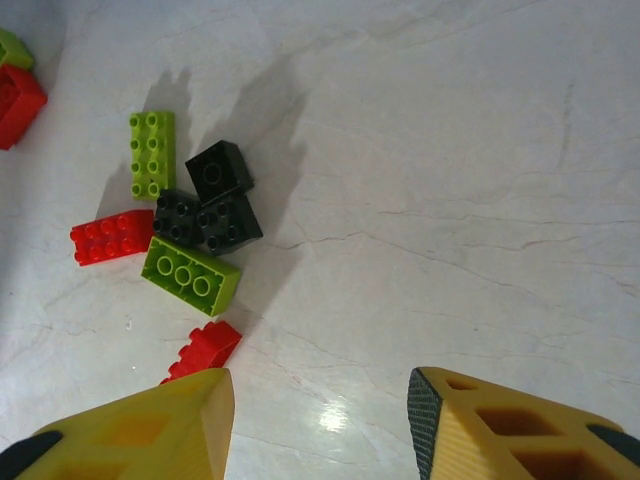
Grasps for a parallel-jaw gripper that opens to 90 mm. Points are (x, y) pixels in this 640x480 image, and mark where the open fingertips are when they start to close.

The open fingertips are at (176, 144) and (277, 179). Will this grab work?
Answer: No

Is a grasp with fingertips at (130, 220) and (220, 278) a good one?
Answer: No

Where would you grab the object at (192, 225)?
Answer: [[186, 175], [252, 281]]

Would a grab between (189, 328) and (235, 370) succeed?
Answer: Yes

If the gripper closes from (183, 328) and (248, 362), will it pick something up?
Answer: Yes

